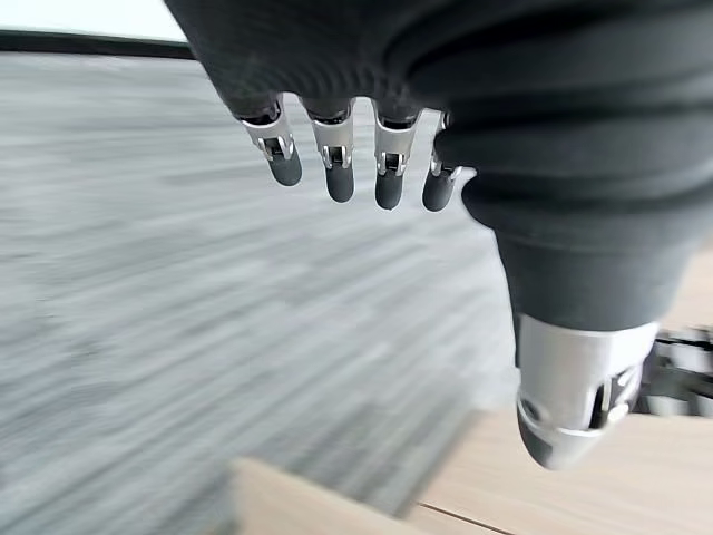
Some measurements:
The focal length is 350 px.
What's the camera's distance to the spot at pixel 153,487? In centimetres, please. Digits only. 56.4
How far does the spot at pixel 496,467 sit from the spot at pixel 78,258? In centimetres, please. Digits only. 99.4
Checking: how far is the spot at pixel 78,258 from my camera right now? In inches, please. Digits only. 22.2
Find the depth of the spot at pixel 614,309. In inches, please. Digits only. 3.1
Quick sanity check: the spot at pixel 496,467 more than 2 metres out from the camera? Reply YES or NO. NO
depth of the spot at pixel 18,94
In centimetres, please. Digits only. 55.5
